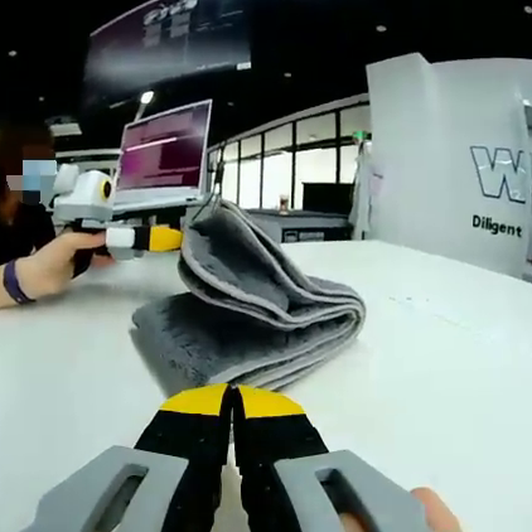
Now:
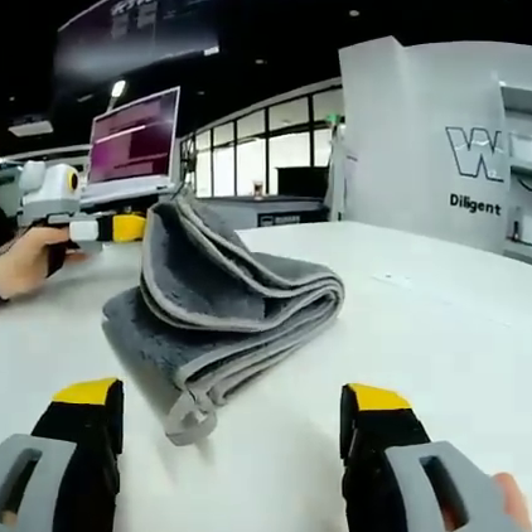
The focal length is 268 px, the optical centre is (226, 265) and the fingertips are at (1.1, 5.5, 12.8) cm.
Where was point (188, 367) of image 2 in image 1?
[217, 379]
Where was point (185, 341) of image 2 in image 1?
[216, 352]
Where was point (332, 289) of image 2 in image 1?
[353, 308]
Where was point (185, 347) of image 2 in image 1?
[215, 358]
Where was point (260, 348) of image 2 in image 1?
[284, 364]
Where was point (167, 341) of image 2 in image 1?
[197, 352]
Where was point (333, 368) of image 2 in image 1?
[349, 388]
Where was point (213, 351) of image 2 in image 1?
[241, 364]
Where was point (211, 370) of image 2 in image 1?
[237, 382]
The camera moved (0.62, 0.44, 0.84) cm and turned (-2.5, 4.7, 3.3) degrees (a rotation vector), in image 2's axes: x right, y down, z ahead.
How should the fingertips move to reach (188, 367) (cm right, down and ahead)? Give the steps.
Same point in image 1: (217, 379)
Lens distortion: too large to triangulate
Estimated depth ≈ 14.1 cm
Right of the camera ≈ -2.1 cm
Down from the camera ≈ 5.7 cm
From the fingertips = (right, down, depth) - fingertips = (-2.1, 5.7, 14.1) - (1.1, 5.5, 12.8) = (-3.2, 0.2, 1.3) cm
Is that point where the fingertips would close? maybe
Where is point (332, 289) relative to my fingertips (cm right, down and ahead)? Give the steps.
Same point in image 1: (353, 308)
Lens distortion: too large to triangulate
Estimated depth ≈ 23.2 cm
Right of the camera ≈ 9.7 cm
Down from the camera ≈ 2.2 cm
From the fingertips = (right, down, depth) - fingertips = (9.7, 2.2, 23.2) - (1.1, 5.5, 12.8) = (8.6, -3.3, 10.4) cm
Is that point where the fingertips would close? no
